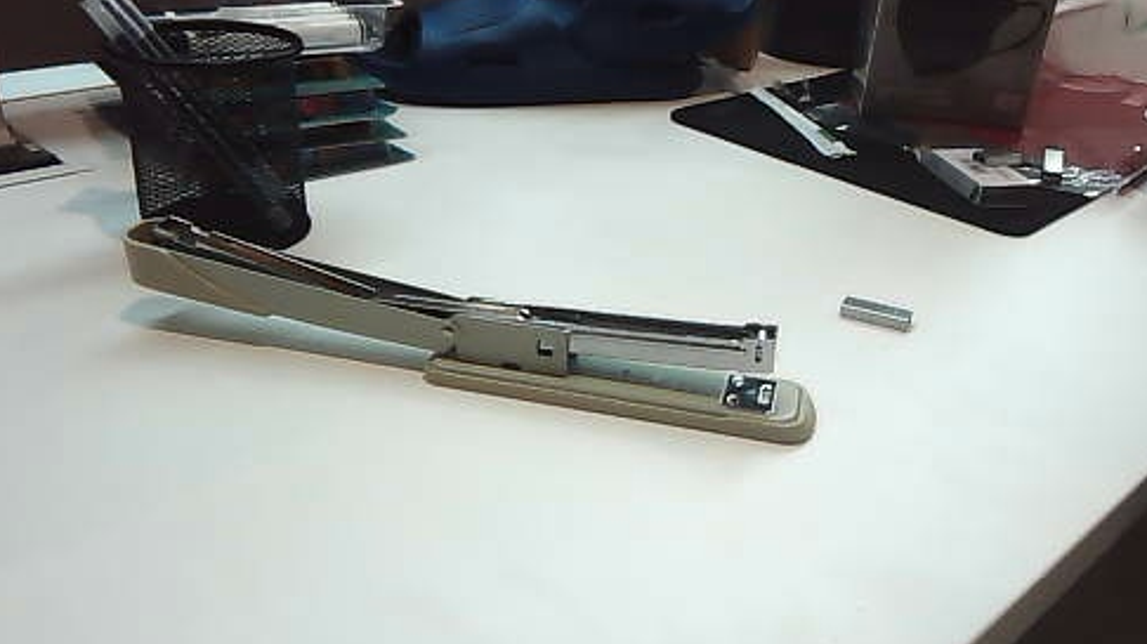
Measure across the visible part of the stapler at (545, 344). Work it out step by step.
Real size: about 28.9 cm
Edges: (130, 269), (803, 391)
Size in the image = sqrt((803 - 130)^2 + (391 - 269)^2) = 684 px
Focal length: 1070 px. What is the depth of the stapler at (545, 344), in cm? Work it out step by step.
Depth = focal length * real size / size in the image = 1070 * 28.9 / 684 = 45.2 cm
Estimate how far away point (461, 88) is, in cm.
77.9
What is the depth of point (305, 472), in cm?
38.4
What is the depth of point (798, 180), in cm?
69.6
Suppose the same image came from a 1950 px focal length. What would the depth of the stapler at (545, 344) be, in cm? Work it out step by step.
Depth = focal length * real size / size in the image = 1950 * 28.9 / 684 = 82.4 cm
